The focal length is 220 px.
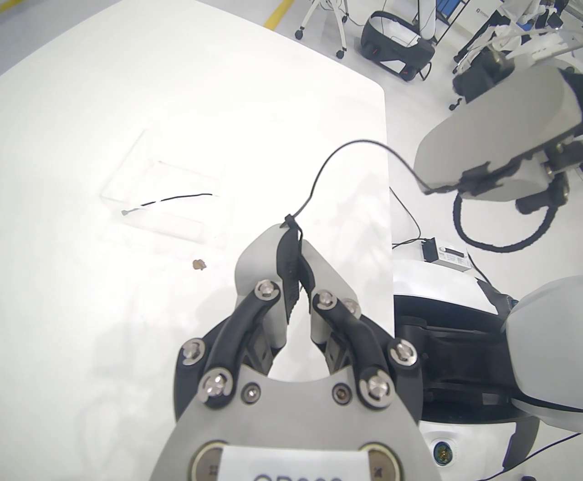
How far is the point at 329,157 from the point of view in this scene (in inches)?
14.04

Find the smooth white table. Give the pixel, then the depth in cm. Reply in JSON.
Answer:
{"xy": [68, 114], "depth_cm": 24.4}

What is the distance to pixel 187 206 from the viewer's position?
0.250 metres

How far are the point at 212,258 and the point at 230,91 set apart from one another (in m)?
0.289

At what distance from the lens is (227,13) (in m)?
0.447

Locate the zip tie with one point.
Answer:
[289,219]

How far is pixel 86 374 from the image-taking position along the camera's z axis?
6.45 inches

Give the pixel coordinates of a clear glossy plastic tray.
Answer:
(125,164)

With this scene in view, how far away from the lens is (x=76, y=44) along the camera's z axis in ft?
0.947

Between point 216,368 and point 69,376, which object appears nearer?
point 216,368

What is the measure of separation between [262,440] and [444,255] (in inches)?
52.86

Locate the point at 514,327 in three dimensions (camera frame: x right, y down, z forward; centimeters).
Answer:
(40.7, 16.3, 37.4)

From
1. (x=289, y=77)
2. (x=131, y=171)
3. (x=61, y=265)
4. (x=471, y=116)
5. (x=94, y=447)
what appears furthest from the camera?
(x=289, y=77)

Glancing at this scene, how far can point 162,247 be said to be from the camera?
0.732 feet

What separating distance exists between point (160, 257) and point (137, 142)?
0.516 ft

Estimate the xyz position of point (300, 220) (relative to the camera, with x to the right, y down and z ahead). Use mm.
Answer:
(7, -27, 292)

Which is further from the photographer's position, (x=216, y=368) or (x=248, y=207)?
(x=248, y=207)

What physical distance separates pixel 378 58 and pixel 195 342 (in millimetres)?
2776

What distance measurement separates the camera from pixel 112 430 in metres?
0.155

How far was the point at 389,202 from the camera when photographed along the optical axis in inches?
14.17
